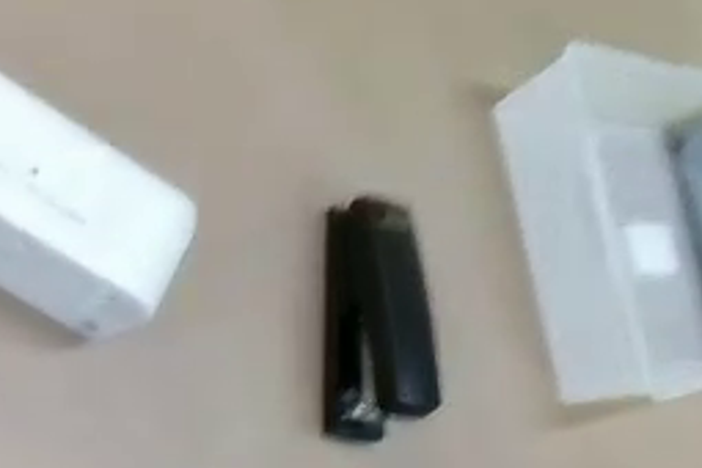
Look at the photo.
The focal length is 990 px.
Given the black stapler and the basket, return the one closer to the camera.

black stapler

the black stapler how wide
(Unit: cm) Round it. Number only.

5

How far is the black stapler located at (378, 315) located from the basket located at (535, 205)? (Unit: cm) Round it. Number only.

17

